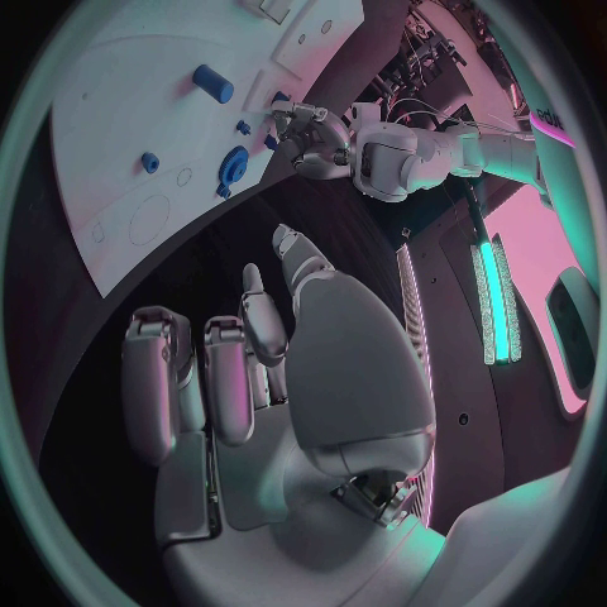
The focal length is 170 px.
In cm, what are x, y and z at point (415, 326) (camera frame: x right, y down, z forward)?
(120.8, 19.1, 152.8)

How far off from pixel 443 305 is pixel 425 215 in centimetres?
155.5

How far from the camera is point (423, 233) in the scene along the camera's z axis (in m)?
2.215

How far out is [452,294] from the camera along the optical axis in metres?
1.310

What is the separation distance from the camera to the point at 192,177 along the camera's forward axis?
0.183 metres

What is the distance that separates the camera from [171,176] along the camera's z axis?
0.147 m

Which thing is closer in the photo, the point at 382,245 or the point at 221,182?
the point at 221,182

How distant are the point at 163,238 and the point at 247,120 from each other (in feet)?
0.621

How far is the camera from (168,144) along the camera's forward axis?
0.359 ft

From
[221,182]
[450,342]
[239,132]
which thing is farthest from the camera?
[450,342]

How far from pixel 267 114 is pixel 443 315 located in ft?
6.018

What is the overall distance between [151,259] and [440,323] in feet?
6.320

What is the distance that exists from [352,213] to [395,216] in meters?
1.176

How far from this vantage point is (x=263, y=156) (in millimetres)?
316

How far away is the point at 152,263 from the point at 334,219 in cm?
137.6

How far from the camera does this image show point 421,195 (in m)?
2.093

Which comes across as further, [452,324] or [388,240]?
[388,240]

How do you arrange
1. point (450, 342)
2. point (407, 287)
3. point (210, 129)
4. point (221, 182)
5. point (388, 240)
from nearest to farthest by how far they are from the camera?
1. point (210, 129)
2. point (221, 182)
3. point (450, 342)
4. point (407, 287)
5. point (388, 240)

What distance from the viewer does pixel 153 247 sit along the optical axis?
19.2cm

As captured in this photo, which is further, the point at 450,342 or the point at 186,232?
the point at 450,342

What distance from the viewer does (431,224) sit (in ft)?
7.006

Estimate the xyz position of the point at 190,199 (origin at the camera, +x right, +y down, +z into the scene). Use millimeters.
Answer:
(-165, -127, 210)

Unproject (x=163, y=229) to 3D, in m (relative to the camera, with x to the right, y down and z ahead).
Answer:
(-0.197, -0.087, 0.193)
